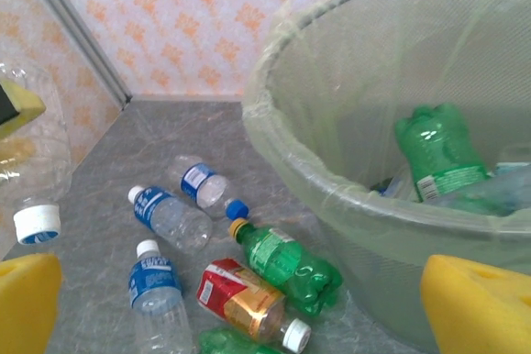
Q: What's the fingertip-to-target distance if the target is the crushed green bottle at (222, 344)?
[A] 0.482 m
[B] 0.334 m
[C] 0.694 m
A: [B]
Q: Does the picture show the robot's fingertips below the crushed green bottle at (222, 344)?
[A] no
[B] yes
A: [A]
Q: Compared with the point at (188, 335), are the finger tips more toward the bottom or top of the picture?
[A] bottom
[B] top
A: [B]
